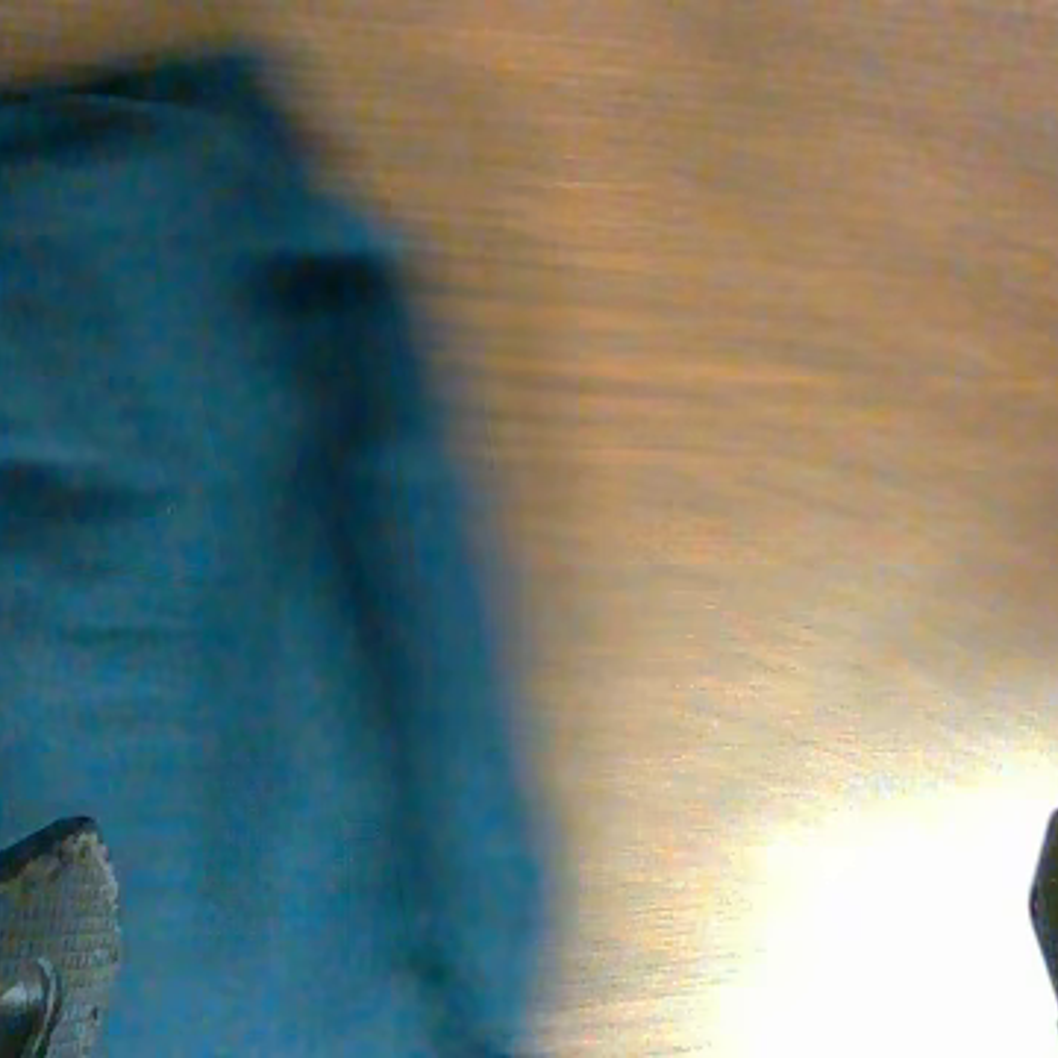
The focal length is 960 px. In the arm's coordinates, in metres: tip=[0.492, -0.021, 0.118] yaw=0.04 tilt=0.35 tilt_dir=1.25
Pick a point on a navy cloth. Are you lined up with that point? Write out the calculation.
Navy cloth: at (60, 577)
Where the gripper would land: (509, 604)
Error right in the picture ≈ -0.099 m
Error up in the picture ≈ 0.008 m
Picture right, in the arm's axes = (cos(yaw), sin(yaw)) = (cos(0.04), sin(0.04)) = (0.999, 0.040)
Picture up, in the arm's axes = (-sin(yaw), cos(yaw)) = (-0.040, 0.999)
Move = error right × picture right + error up × picture up = -0.099 × (0.999, 0.040) + 0.008 × (-0.040, 0.999) = (-0.099, 0.004) m
Goal = tip + move = (0.492, -0.021) + (-0.099, 0.004) = (0.393, -0.017) m
Length of the move = √((-0.099)² + 0.004²) = 0.099 m
Lined up (within 0.02 m)? 0.099 ≥ 0.02, so no
